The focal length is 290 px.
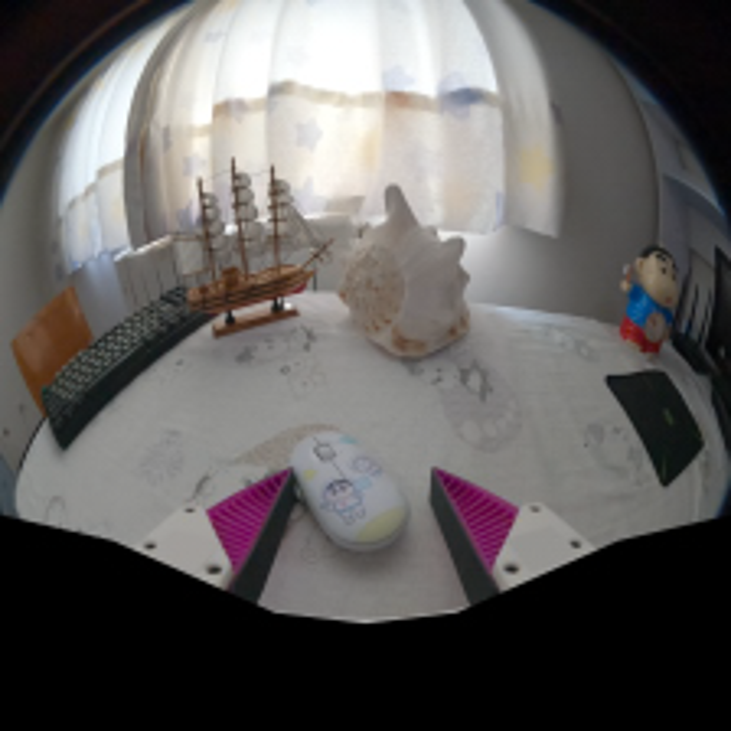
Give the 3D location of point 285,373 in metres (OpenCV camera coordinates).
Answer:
(-0.089, 0.010, 0.309)

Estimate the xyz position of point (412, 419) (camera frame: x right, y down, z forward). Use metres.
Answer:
(0.043, 0.050, 0.256)

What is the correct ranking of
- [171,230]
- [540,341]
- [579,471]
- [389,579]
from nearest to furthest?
[389,579], [579,471], [540,341], [171,230]

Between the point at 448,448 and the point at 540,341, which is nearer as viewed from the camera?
the point at 448,448

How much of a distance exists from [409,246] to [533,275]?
534mm

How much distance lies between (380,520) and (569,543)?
0.114 metres

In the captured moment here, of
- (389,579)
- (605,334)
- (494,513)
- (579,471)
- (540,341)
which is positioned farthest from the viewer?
(605,334)

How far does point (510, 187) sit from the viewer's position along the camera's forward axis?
1.649 feet

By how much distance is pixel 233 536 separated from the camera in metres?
0.082

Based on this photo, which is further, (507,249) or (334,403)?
(507,249)

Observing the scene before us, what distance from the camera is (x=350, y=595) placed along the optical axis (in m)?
0.131

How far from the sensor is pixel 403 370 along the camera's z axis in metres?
0.314

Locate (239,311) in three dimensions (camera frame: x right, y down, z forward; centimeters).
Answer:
(-19.6, -8.2, 41.1)

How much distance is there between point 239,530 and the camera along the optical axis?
0.286 ft

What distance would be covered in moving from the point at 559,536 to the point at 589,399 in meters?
0.287

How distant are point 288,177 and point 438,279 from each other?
43.3 cm

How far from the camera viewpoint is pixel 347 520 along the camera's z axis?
0.508ft

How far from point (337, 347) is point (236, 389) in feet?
0.434

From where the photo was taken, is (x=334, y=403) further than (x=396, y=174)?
No

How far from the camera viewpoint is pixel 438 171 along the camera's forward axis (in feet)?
1.502

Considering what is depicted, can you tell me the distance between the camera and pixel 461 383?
297mm

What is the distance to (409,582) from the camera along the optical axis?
0.455 feet

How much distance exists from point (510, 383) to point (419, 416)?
12.3 centimetres
